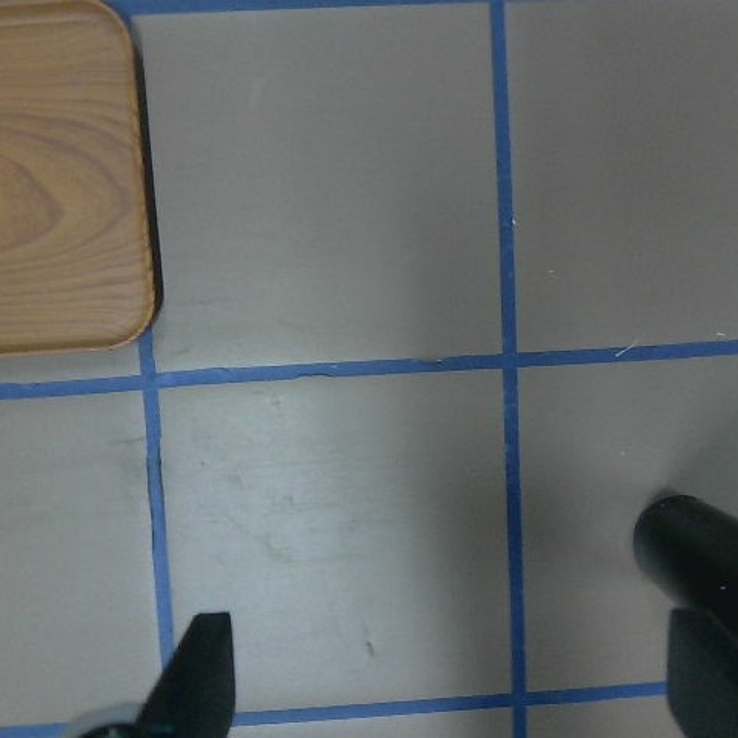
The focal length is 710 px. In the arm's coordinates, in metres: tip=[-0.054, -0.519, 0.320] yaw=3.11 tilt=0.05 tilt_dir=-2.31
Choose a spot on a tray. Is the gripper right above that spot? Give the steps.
Tray: pixel (25, 254)
Going straight down, the gripper lands at: (393, 424)
Offset right in the picture ≈ -0.239 m
Offset up in the picture ≈ 0.116 m
Picture right, in the arm's axes = (cos(yaw), sin(yaw)) = (cos(3.11), sin(3.11)) = (-1.000, 0.032)
Picture up, in the arm's axes = (-sin(yaw), cos(yaw)) = (-0.032, -1.000)
Move = offset right × picture right + offset up × picture up = -0.239 × (-1.000, 0.032) + 0.116 × (-0.032, -1.000) = (0.235, -0.124) m
New position = tip + move = (-0.054, -0.519) + (0.235, -0.124) = (0.181, -0.643) m
Distance to move = √(0.235² + (-0.124)²) = 0.266 m
Lined up (within 0.02 m)? 0.266 ≥ 0.02, so no
